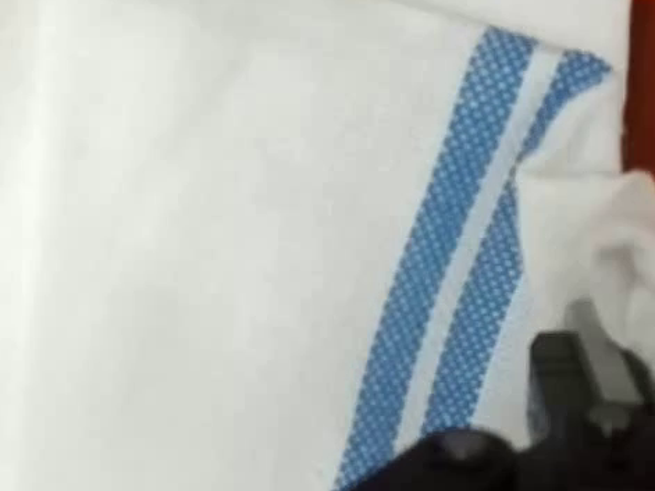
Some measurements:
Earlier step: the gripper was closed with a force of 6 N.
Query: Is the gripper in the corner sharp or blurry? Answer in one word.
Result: Blurry
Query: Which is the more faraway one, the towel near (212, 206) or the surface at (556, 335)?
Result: towel near (212, 206)
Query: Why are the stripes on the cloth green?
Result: They aren't green; they're blue.
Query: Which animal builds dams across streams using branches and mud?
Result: The beaver
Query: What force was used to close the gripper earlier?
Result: 6 N
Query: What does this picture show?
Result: A white cloth with two blue stripes fills most of the view, with a dark gripper at the lower right and a bit of reddish-brown surface at the right edge.
